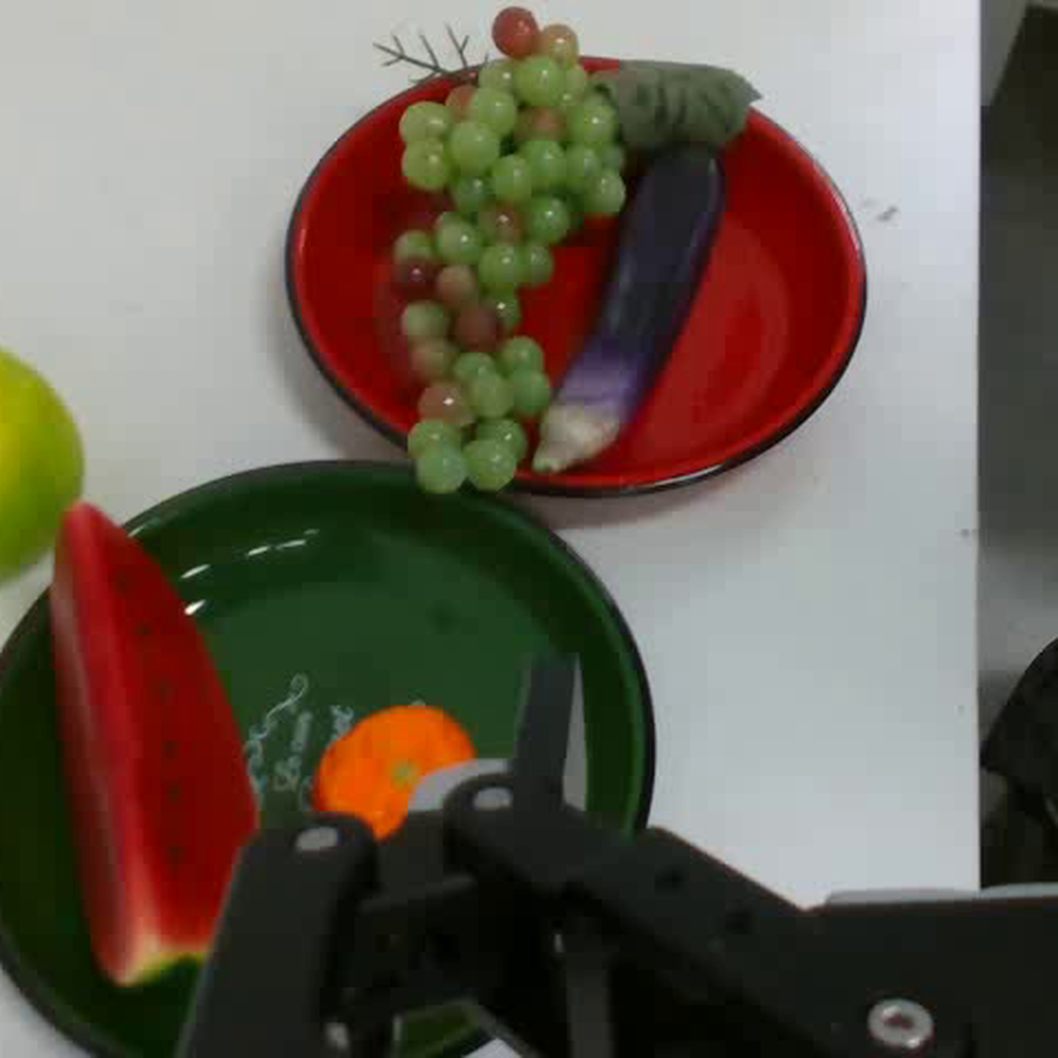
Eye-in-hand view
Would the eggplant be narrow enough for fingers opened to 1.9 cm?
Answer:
no
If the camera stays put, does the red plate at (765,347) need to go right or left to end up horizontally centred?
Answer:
left
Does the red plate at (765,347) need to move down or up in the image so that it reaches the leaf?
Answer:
up
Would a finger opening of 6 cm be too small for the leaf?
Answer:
no
